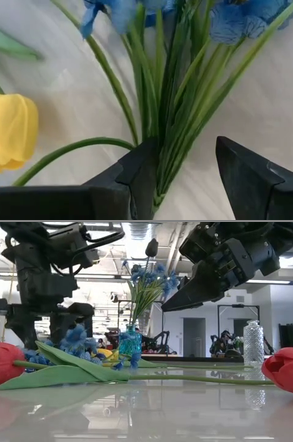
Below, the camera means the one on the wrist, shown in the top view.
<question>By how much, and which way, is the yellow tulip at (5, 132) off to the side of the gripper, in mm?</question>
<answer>Around 97 millimeters to the left.</answer>
